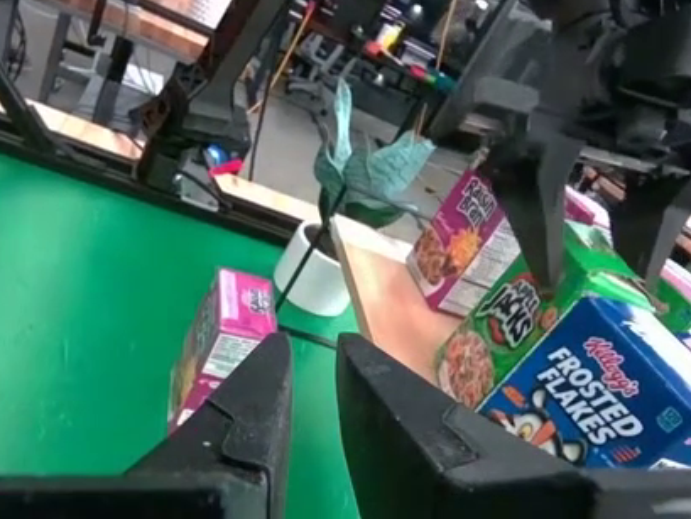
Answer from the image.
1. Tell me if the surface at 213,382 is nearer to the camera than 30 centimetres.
no
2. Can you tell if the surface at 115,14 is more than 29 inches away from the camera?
yes
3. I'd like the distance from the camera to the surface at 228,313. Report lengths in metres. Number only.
0.364
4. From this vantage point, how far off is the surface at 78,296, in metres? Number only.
0.477
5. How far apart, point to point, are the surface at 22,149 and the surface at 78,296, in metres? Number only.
0.249
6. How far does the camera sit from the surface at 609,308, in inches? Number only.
9.8
